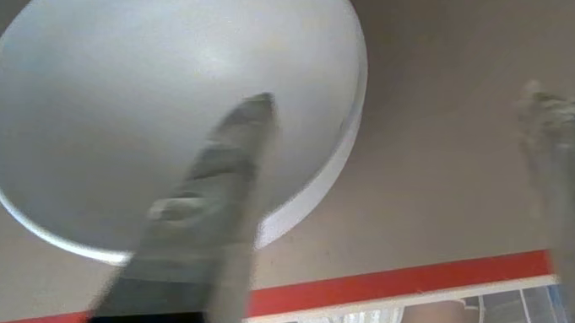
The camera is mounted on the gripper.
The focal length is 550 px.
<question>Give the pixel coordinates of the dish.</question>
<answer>(154, 76)</answer>
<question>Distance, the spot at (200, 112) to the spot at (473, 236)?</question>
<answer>Somewhere around 115 mm.</answer>
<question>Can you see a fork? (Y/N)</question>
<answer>N</answer>
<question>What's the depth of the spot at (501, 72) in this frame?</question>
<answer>The spot at (501, 72) sits about 226 mm away.</answer>
